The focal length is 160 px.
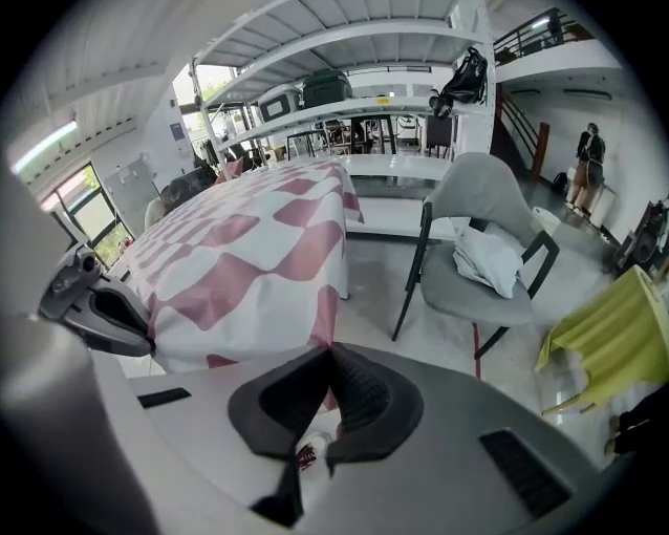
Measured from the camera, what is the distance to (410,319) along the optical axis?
0.829 metres

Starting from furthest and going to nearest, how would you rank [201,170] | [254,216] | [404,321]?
[201,170], [404,321], [254,216]

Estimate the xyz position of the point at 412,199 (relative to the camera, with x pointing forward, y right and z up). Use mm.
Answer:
(1438, 792, 683)

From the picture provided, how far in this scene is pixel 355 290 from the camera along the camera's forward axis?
1.027 meters

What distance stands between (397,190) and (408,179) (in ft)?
0.509

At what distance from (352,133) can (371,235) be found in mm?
1242

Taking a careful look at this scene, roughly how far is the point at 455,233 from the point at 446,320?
0.662 metres

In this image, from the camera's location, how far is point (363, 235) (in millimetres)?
1410

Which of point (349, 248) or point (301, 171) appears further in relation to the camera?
point (349, 248)

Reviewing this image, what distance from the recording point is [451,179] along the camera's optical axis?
1.596 ft

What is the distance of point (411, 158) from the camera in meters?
1.071

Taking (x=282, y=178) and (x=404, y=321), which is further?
(x=404, y=321)

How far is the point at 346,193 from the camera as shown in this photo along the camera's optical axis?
0.542 meters

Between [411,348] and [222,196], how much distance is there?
1030mm

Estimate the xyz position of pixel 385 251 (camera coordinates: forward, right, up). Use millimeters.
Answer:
(1233, 407, 130)

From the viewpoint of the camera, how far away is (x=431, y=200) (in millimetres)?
487

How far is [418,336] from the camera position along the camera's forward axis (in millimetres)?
755

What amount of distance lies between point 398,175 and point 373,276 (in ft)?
2.229

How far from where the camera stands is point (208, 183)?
3201 millimetres

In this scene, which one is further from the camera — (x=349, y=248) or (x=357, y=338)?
(x=349, y=248)

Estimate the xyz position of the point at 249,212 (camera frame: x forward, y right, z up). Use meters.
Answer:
(0.228, -0.137, 0.088)

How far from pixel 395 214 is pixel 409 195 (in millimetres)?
403

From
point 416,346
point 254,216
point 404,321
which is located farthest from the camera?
point 404,321
